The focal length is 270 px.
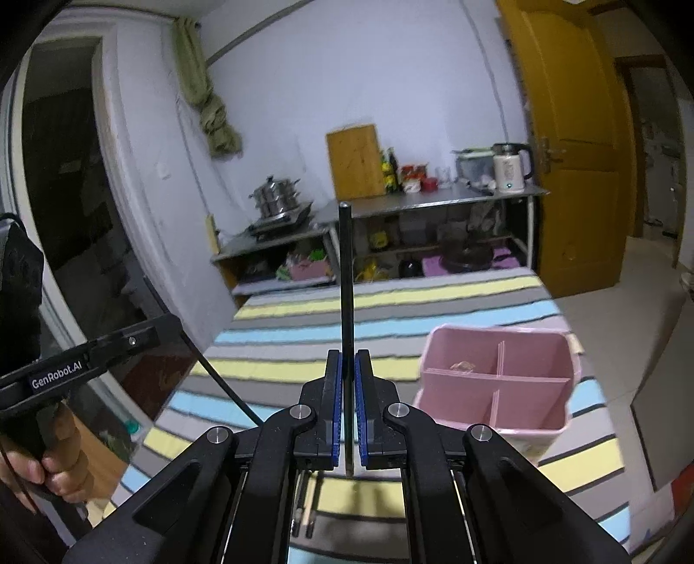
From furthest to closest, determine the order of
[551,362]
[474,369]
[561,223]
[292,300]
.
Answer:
[561,223]
[292,300]
[474,369]
[551,362]

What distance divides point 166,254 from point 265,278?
60.6 cm

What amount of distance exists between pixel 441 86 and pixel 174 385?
259.5cm

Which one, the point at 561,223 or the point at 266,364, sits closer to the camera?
the point at 266,364

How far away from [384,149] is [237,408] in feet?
4.936

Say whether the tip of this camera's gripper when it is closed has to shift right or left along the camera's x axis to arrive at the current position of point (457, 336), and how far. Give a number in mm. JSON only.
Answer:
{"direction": "right", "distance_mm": 113}

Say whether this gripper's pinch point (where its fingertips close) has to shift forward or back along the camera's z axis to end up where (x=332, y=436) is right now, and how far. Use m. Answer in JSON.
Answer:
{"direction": "back", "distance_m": 0.066}

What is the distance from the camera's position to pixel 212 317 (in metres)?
1.445

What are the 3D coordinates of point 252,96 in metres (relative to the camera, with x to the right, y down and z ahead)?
(-0.605, -1.262, 1.324)

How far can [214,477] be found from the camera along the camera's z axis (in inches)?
1.80

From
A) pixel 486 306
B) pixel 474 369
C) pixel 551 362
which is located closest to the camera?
pixel 551 362

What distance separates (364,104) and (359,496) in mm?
1691

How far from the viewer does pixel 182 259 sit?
4.019 feet

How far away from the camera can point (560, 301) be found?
4.175 feet

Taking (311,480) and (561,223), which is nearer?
(311,480)

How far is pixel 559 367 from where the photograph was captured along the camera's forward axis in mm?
189

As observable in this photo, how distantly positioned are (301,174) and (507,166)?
3.941 feet

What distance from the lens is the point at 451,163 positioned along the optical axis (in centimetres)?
136.9

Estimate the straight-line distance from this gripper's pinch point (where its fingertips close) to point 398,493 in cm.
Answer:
21.8

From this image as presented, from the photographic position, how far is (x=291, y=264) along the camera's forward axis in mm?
1407

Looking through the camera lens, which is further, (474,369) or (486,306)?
(486,306)

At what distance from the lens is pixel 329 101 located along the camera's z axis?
1.305 m

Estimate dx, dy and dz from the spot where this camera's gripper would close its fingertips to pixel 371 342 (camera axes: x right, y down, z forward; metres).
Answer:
(0.045, 0.056, 0.335)

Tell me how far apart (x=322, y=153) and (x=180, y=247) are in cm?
99.6

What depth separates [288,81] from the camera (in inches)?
49.49

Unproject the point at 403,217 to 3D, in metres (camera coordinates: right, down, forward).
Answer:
(0.338, -0.423, 1.482)

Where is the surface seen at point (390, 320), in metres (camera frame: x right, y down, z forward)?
(0.087, 0.057, 0.505)
